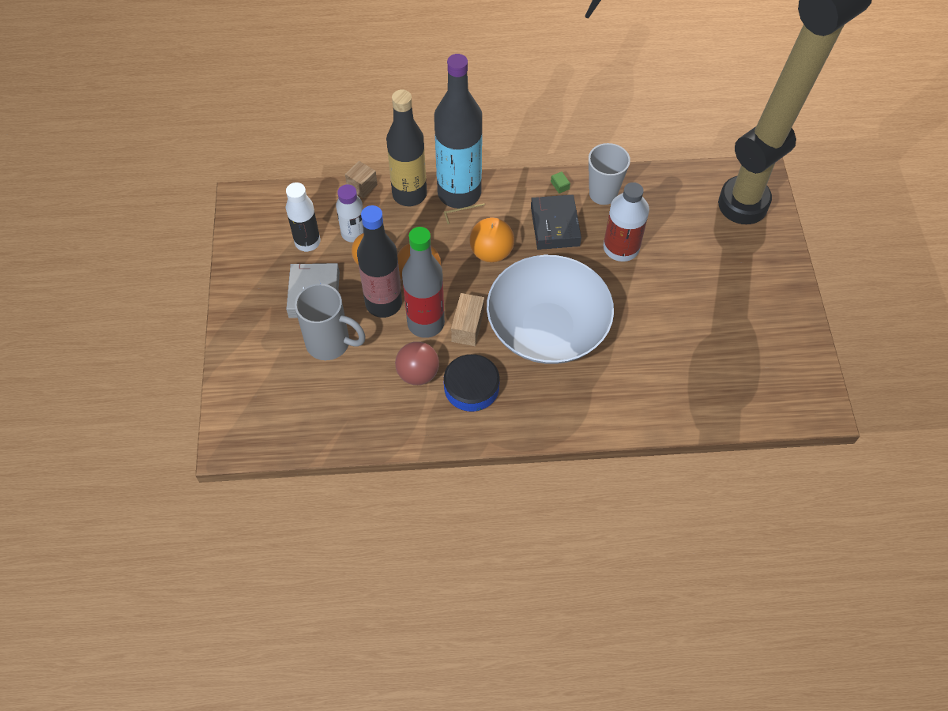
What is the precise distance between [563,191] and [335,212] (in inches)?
15.46

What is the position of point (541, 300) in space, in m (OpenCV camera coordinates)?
(0.109, -0.088, 1.659)

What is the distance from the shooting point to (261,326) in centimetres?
163.9

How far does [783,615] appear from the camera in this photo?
213.1cm

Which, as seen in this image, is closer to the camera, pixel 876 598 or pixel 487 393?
pixel 487 393

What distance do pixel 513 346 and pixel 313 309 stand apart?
0.316 meters

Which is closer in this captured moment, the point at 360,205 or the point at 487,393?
the point at 487,393

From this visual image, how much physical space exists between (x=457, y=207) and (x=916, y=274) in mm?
1380

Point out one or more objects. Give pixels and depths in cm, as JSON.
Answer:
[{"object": "bottle", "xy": [626, 223], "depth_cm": 161.5}]

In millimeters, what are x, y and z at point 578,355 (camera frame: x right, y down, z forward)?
(161, -1, 1579)

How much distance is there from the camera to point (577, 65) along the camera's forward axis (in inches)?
114.25

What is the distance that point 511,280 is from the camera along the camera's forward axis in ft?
5.390

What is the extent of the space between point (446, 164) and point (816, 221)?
133.6 cm

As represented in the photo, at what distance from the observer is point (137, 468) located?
2290 millimetres

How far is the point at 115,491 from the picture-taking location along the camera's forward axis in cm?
226.2

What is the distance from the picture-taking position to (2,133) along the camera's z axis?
2773mm

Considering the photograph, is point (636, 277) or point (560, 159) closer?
point (636, 277)

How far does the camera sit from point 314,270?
165.9 centimetres
